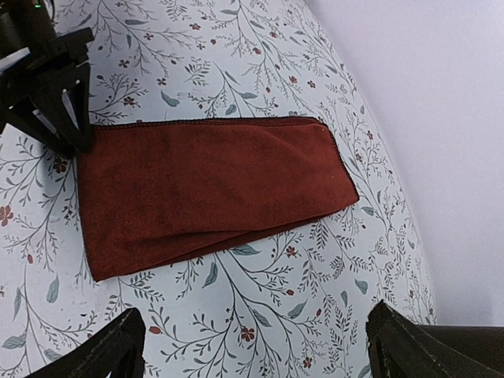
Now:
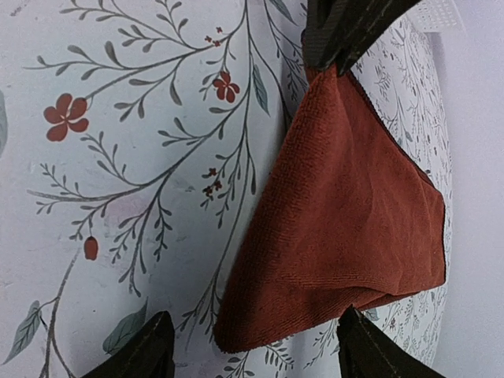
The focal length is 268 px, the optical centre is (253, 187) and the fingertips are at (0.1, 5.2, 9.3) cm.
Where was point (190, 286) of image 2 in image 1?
[73, 261]
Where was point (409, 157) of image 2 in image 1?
[237, 120]
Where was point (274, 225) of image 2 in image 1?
[86, 220]
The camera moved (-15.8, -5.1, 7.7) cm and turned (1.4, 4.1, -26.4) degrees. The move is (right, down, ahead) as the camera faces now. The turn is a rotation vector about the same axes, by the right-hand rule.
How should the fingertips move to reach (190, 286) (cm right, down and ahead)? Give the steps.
Same point in image 1: (73, 261)
Lens distortion: too large to triangulate
Depth ≈ 10.4 cm
Right of the camera ≈ -2.6 cm
Down from the camera ≈ 4.1 cm
Offset = (right, down, depth) - fingertips = (-2.6, 4.1, 10.4) - (0.1, 5.2, 9.3) = (-2.7, -1.1, 1.1) cm
Is that point where the fingertips would close? maybe
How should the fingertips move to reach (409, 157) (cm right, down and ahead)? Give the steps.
Same point in image 1: (237, 120)
Lens distortion: too large to triangulate
Depth ≈ 25.1 cm
Right of the camera ≈ 16.5 cm
Down from the camera ≈ -3.1 cm
Offset = (right, down, depth) - fingertips = (16.5, -3.1, 25.1) - (0.1, 5.2, 9.3) = (16.4, -8.3, 15.8) cm
Is that point where the fingertips would close? no
